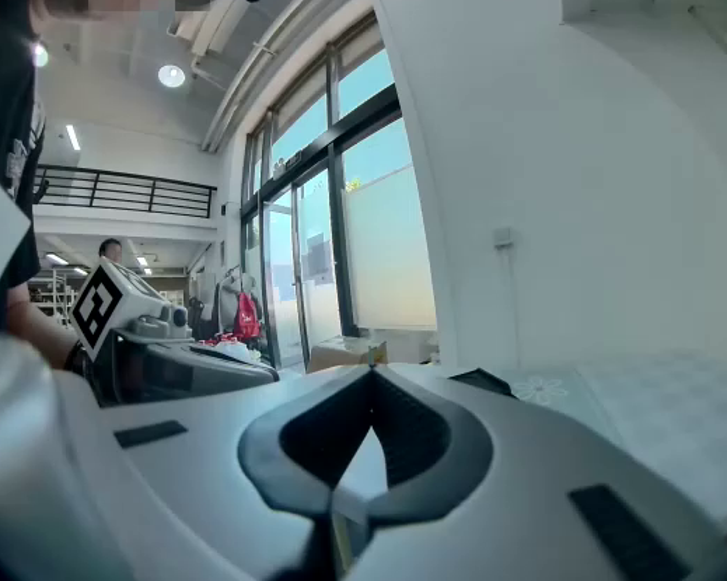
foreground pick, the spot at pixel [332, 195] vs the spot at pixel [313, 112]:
the spot at pixel [332, 195]
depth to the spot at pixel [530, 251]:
0.74 m
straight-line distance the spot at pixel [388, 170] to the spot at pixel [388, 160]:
0.09 m
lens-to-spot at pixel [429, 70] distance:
0.87 m
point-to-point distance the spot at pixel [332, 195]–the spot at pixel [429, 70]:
1.31 m
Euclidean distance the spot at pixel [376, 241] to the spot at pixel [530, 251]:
1.15 m
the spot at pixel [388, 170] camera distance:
1.55 m
